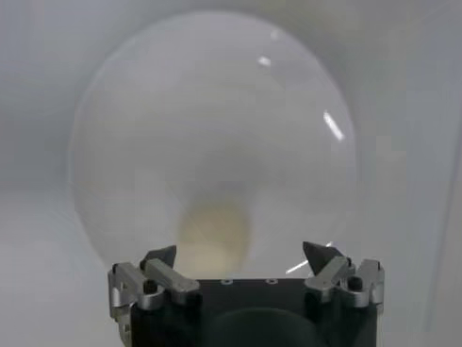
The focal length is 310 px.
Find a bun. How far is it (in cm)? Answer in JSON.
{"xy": [213, 236], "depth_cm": 35.9}
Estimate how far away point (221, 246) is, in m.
0.361
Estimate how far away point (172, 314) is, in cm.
14.1
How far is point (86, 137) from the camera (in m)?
0.304
